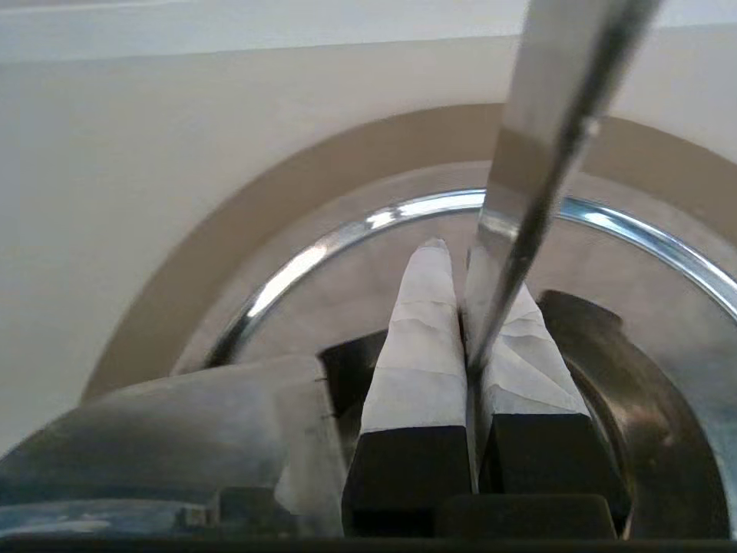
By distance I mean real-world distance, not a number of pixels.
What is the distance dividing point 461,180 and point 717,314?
106mm

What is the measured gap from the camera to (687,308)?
0.559 ft

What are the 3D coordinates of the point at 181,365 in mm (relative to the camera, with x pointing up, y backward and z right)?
(-33, -190, -69)

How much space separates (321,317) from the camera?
19.2 centimetres

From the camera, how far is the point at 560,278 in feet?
0.598

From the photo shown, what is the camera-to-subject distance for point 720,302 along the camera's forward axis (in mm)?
166

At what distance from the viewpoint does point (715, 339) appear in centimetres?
16.6

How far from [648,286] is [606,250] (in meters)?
0.020

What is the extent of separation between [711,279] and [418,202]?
4.38 inches

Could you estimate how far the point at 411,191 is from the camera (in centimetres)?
19.6

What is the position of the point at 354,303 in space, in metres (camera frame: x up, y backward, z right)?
(-0.010, -0.192, -0.005)

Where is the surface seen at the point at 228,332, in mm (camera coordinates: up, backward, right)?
(-21, -190, -52)

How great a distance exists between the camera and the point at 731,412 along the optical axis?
0.160 meters

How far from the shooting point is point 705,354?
167mm

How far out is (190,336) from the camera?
0.197 metres

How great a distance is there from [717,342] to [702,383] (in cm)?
1.6
